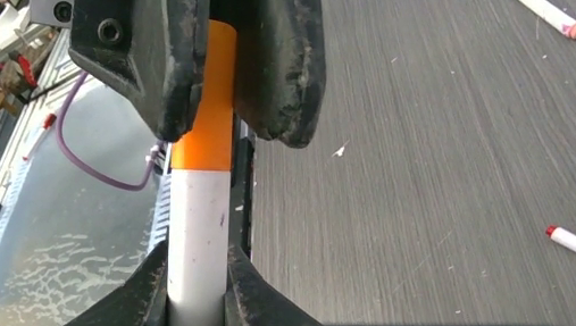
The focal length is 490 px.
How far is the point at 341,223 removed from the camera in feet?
1.492

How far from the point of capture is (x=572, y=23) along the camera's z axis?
461mm

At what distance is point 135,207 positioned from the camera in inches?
23.93

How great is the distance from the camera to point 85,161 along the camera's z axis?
746 mm

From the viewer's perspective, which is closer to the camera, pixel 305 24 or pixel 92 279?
pixel 305 24

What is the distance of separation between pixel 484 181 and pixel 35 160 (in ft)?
2.437

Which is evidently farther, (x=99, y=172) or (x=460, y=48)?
(x=99, y=172)

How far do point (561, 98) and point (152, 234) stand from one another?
417mm

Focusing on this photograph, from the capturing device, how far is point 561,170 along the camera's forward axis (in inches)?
15.51

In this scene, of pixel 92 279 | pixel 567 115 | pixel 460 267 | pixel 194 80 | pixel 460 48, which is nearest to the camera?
pixel 194 80

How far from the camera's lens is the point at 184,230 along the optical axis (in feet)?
0.303

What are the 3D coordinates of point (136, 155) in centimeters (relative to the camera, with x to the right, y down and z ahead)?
(-21.8, -1.2, 68.4)

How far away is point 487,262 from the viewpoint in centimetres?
37.6

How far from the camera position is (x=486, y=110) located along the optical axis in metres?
0.458

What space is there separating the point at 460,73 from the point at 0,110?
133.98 inches

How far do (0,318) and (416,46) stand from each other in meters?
0.623

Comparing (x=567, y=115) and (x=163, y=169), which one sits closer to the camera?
(x=567, y=115)

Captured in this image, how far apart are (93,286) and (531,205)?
0.454m

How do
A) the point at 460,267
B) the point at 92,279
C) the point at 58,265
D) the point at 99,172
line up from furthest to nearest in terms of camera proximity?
the point at 99,172, the point at 58,265, the point at 92,279, the point at 460,267

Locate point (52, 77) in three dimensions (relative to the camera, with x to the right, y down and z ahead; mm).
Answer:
(-528, -194, 1045)

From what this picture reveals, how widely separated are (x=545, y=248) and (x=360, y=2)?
0.389m

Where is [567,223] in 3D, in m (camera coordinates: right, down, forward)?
(0.189, 0.042, 0.369)

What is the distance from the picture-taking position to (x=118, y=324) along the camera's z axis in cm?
7.7
